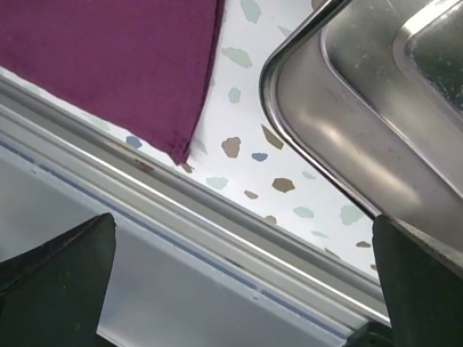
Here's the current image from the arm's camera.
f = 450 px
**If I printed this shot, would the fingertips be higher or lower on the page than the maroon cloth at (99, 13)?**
lower

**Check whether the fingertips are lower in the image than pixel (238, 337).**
no

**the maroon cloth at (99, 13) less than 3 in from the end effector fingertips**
no

